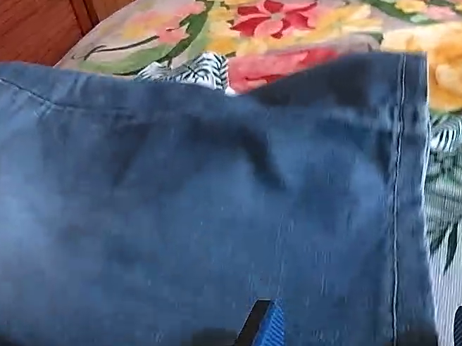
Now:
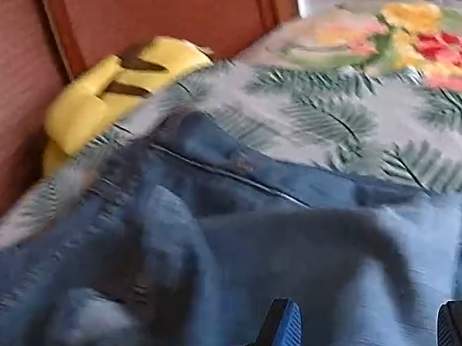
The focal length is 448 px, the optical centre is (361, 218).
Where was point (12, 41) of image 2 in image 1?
out of view
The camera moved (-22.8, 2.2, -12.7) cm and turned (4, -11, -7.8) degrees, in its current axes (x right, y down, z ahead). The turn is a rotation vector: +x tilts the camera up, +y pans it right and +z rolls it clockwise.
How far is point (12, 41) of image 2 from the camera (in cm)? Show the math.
Match in image 1: out of view, so can't triangulate
Estimated depth ~ 58.9 cm
